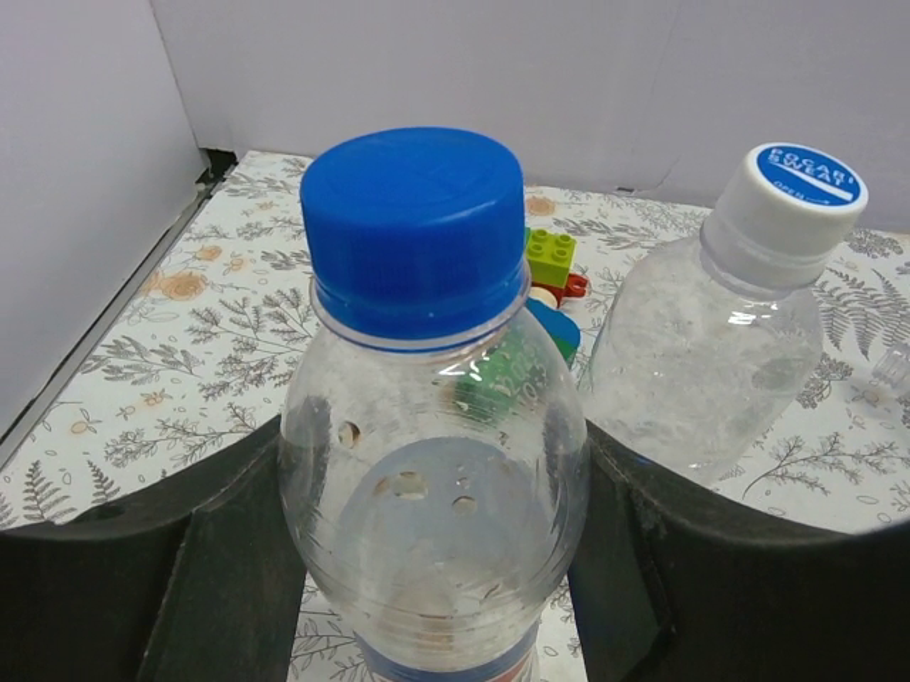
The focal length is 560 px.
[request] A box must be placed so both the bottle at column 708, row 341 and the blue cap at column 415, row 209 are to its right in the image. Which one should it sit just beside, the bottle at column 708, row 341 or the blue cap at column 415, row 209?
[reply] the blue cap
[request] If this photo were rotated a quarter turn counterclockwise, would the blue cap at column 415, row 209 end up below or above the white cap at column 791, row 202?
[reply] below
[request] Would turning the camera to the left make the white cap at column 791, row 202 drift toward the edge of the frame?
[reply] yes
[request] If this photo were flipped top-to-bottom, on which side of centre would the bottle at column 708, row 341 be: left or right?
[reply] right
